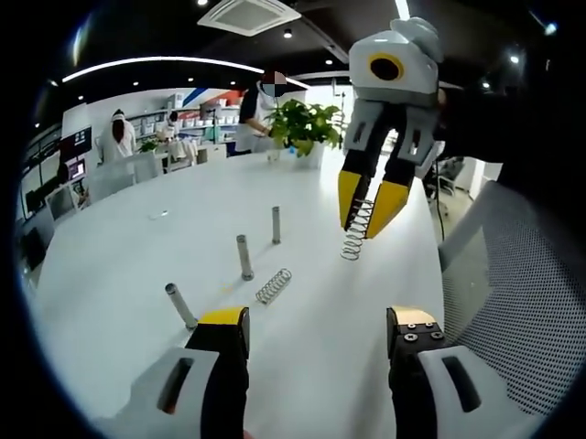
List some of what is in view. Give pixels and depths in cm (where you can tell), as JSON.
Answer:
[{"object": "held spring", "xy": [354, 232]}, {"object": "potted plant", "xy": [307, 124], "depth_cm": 75.0}, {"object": "loose spring", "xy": [275, 285], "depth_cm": 21.9}]

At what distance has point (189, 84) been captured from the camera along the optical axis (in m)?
2.733

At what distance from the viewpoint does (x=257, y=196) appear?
0.499m

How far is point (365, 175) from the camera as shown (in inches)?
6.13

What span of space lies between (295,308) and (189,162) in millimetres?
2671

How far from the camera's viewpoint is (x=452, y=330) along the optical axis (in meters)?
0.161

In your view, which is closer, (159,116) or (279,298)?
(279,298)

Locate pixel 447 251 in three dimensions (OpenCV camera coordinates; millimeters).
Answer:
(250, 48, 284)

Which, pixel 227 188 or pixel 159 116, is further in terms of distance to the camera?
pixel 159 116

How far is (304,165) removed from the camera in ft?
2.746

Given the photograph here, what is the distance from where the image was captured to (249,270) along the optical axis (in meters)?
0.223

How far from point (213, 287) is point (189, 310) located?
61 millimetres

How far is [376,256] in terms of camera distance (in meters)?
0.282

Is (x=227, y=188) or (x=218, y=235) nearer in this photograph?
(x=218, y=235)

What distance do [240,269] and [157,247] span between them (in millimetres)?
178

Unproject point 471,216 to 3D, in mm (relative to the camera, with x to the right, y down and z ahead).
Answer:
(278, -16, 247)

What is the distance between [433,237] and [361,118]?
30.5 cm

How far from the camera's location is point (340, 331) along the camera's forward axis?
0.167 m
